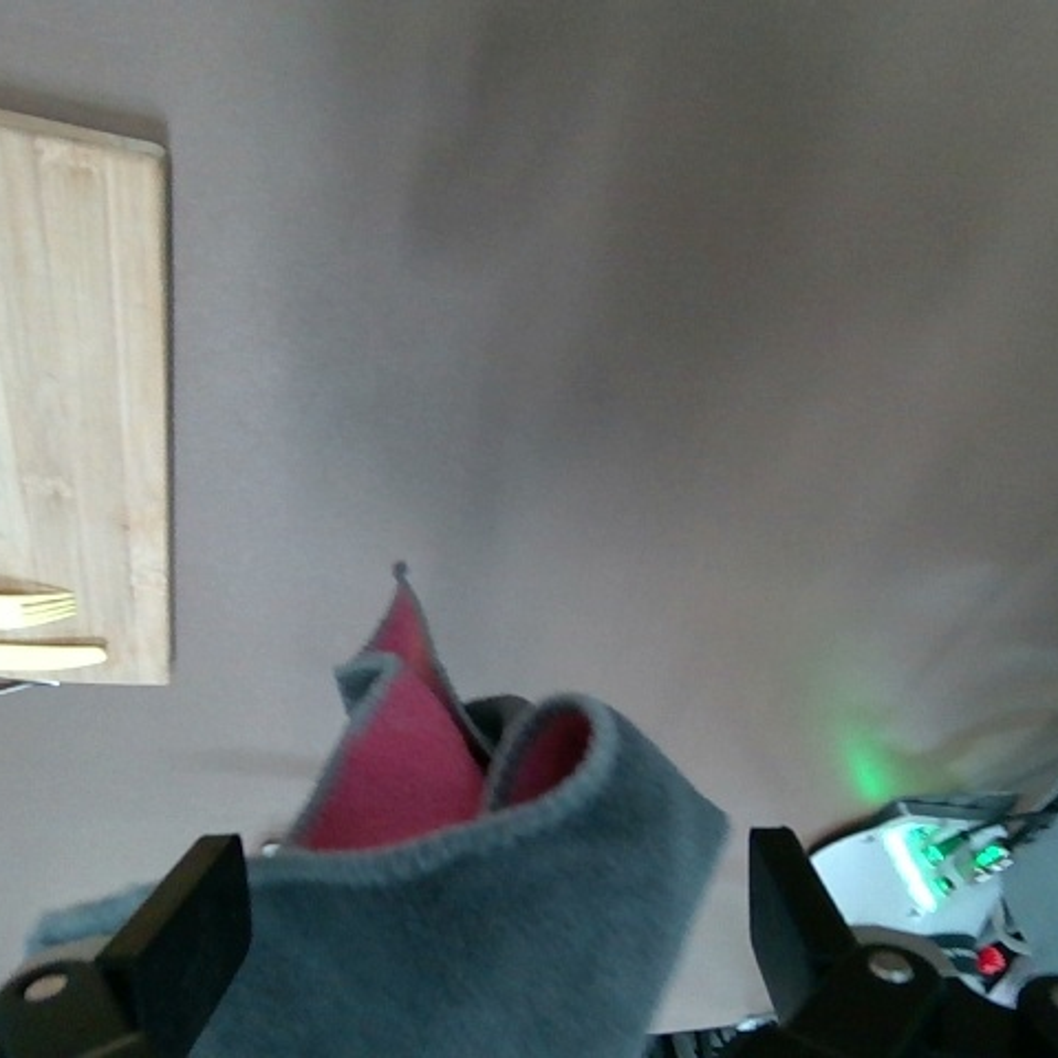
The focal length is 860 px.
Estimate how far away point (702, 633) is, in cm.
58.9
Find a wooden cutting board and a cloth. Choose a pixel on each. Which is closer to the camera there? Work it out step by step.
Wooden cutting board: pixel (7, 232), depth ≈ 32.1 cm
Cloth: pixel (488, 880), depth ≈ 16.5 cm
Depths: 16.5 < 32.1
Closer: cloth
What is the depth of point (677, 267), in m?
0.390
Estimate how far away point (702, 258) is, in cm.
38.8
